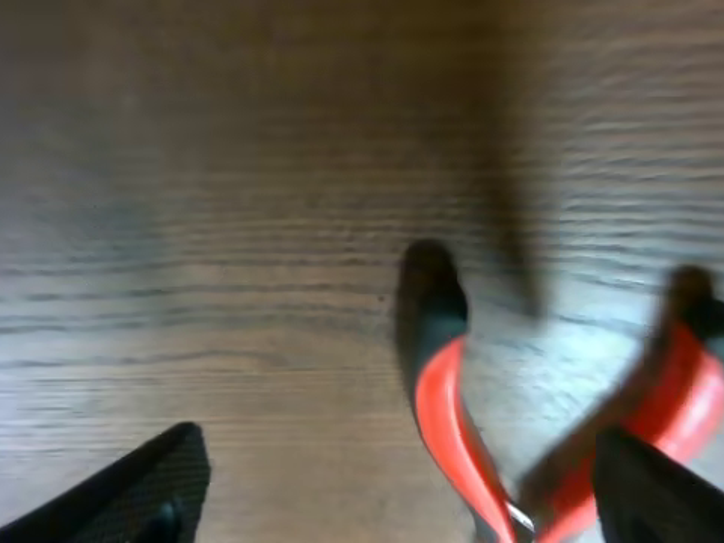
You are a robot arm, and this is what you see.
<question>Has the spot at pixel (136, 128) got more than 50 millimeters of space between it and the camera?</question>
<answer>Yes</answer>
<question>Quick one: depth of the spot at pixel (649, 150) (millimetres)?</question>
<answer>89 millimeters</answer>
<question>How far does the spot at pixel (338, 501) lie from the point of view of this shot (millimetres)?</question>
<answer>140 millimeters</answer>
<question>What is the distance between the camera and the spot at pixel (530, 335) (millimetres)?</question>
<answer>109 millimeters</answer>
